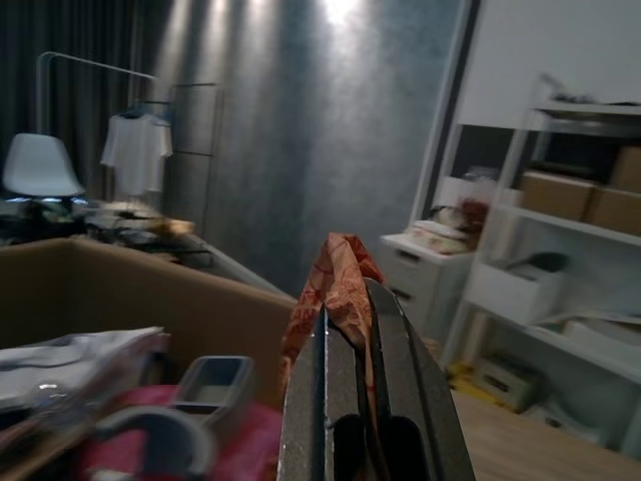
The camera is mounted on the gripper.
From where this photo was taken, how far away is the point at (428, 369), in centimetres? Answer in JSON. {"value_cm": 7.5}
please estimate depth for the point at (328, 338)
(Unit: centimetres) Answer in JSON. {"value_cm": 7.9}
Depth estimate for the point at (218, 389), please. (Unit: centimetres) Answer in JSON. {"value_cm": 31.0}
In this picture, how far from the camera is the point at (23, 363), in centimetres? Answer in JSON. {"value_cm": 37.6}
What distance is the point at (103, 344) from the camera at, in centimetres? Answer in JSON. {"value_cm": 39.0}
